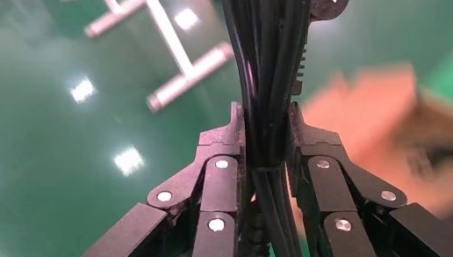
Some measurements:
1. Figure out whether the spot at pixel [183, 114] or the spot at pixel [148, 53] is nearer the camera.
the spot at pixel [183, 114]
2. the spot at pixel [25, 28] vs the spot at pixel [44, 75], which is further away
the spot at pixel [25, 28]
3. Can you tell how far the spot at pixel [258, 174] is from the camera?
0.15 metres
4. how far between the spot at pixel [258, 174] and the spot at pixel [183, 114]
1.61 metres
